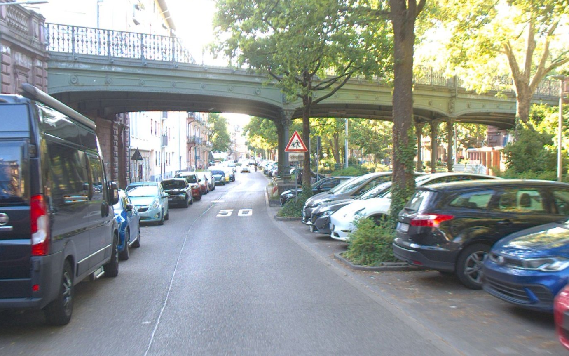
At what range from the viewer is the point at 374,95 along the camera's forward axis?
128 feet

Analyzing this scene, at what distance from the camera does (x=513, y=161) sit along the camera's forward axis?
109 ft

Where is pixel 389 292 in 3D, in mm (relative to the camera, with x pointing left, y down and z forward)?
(-1434, 1504, 9197)

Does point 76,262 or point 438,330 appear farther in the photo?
point 76,262

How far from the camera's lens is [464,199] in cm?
1105

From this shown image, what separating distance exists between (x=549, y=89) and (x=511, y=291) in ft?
154

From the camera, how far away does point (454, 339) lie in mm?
6609

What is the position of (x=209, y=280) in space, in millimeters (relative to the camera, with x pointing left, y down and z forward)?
(1200, 1561, 10554)

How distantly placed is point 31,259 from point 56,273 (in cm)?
29

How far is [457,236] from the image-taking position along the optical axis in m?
9.58

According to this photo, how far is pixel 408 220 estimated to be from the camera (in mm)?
10318

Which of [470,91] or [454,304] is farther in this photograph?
[470,91]

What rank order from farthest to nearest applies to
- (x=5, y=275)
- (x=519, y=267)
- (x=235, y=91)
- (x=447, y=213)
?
(x=235, y=91)
(x=447, y=213)
(x=519, y=267)
(x=5, y=275)

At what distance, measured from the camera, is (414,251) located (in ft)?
32.1

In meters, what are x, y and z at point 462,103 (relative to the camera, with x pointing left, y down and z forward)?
(-11.63, -4.65, 44.21)

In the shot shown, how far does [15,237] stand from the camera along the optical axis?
661 cm

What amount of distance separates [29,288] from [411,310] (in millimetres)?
4369

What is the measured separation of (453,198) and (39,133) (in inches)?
233

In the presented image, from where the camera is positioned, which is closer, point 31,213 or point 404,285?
point 31,213

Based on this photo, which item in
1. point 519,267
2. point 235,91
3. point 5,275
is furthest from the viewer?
point 235,91

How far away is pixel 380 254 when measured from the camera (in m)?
11.9

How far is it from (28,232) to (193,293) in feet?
10.4

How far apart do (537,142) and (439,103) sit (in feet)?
32.4
